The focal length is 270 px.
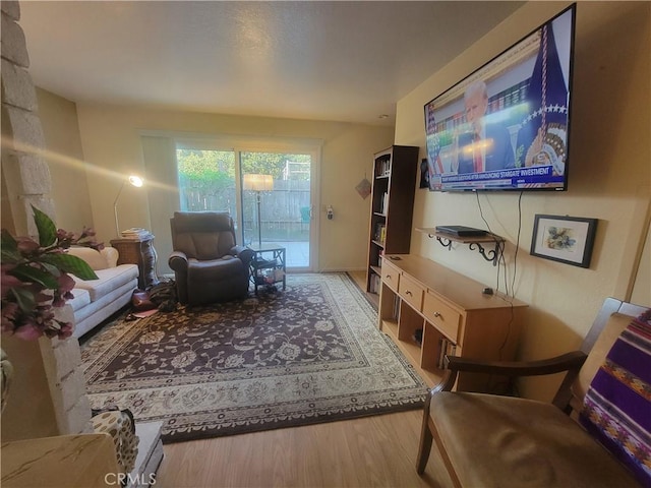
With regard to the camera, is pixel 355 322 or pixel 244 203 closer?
pixel 355 322

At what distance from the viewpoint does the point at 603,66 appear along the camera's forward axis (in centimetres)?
116

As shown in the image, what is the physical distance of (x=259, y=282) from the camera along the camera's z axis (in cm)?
320

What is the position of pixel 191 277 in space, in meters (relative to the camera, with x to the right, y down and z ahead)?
(-1.37, 0.34, 2.74)

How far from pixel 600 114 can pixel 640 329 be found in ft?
2.98

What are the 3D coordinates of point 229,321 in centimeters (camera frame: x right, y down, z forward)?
(-92, 75, 256)

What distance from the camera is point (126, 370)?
186 cm

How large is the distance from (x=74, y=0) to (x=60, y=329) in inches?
74.6

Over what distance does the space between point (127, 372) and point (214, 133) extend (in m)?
2.92

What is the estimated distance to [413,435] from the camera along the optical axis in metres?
1.43

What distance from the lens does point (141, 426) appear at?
1276 millimetres

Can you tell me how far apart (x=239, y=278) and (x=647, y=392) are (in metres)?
2.91

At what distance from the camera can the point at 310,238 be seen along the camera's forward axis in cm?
417

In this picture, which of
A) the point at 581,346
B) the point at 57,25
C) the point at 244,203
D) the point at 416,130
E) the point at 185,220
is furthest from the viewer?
the point at 244,203

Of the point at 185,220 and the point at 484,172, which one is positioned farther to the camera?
the point at 185,220

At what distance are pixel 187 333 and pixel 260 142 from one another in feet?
8.61

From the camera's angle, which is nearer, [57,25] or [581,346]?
[581,346]

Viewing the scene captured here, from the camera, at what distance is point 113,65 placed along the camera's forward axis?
88.6 inches

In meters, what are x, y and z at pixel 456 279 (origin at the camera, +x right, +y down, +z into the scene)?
(0.92, 0.25, 1.89)

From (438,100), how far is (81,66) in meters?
2.95

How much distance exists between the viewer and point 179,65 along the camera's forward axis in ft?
7.29

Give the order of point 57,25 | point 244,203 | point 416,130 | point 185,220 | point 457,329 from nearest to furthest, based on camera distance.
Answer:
point 457,329
point 57,25
point 416,130
point 185,220
point 244,203

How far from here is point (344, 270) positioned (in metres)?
4.33
